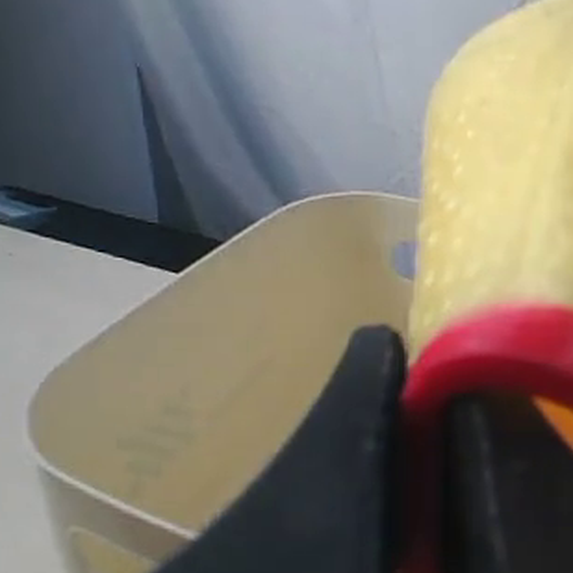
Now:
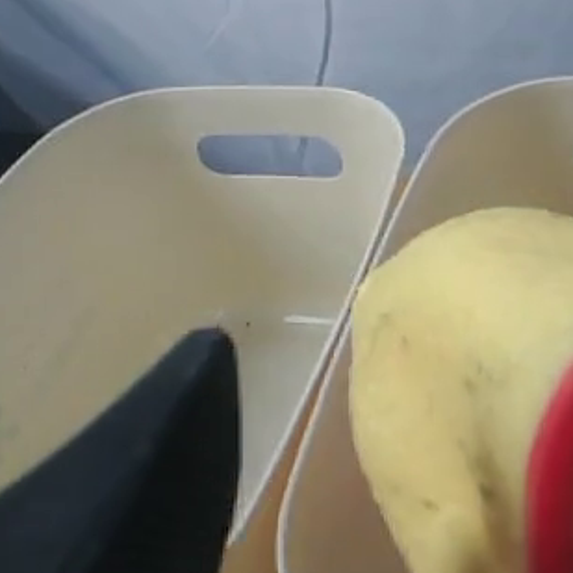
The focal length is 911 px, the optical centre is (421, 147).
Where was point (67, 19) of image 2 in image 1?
[272, 135]
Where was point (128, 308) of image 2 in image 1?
[294, 370]
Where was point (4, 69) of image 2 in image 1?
[189, 168]
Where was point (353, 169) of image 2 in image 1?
hidden
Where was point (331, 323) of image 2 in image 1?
hidden
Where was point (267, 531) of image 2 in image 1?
hidden
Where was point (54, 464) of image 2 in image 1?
on the gripper
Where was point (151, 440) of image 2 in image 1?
on the gripper
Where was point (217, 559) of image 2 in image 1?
on the gripper
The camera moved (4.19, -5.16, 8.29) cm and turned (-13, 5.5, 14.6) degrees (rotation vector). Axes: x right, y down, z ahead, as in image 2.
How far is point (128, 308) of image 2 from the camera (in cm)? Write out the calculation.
Same point in image 1: (294, 370)
Lens distortion: small
With the camera's turn undone = (294, 370) rotated by (13, -5.5, -14.6) degrees = (243, 198)
Shift in x = 243 - 128 = 115 px
Pixels from centre = 243 - 421 = -178 px
Depth = (focal length × move right - pixels from centre × move ahead) / shift = (911 × 4.19 - (-178) × 8.29) / 115 = (3817.09 - (-1475.62)) / 115 = 5292.71 / 115 = 46.0 cm
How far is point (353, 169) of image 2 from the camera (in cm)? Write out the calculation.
Same point in image 1: hidden, so can't triangulate
Estimated depth ≈ 42.5 cm
